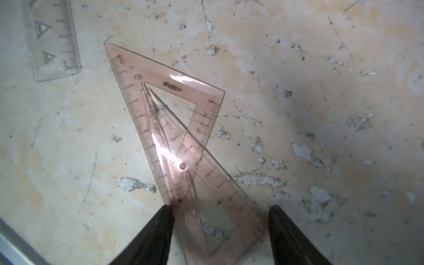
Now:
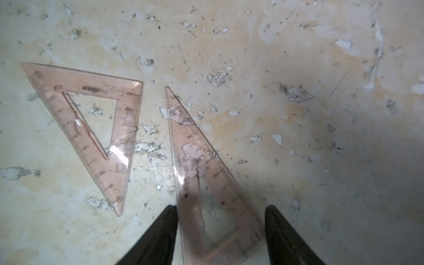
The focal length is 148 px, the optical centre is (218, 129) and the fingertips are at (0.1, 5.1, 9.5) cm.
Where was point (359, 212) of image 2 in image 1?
out of view
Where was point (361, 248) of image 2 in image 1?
out of view
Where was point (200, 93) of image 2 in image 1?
[336, 135]
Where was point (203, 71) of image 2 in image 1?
[343, 113]
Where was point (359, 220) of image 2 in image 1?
out of view
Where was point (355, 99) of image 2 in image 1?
out of view
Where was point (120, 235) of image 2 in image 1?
out of view
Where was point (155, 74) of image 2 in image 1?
[291, 107]
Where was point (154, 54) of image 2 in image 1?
[293, 86]
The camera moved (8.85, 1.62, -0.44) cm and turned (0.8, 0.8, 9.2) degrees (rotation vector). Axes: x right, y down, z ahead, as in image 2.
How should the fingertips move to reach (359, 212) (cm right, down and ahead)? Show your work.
Match in image 1: out of view, so can't triangulate
Estimated depth ≈ 10.2 cm
Right of the camera ≈ 9.7 cm
Down from the camera ≈ 5.4 cm
Offset = (right, down, depth) − fingertips = (9.7, 5.4, 10.2) − (0.1, 5.1, 9.5) = (9.6, 0.3, 0.7) cm
Between the fingers? no
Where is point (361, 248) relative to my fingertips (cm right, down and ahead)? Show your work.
Match in image 1: out of view, so can't triangulate
Estimated depth ≈ 10.2 cm
Right of the camera ≈ 9.9 cm
Down from the camera ≈ 7.7 cm
Offset = (right, down, depth) − fingertips = (9.9, 7.7, 10.2) − (0.1, 5.1, 9.5) = (9.8, 2.6, 0.7) cm
Between the fingers? no
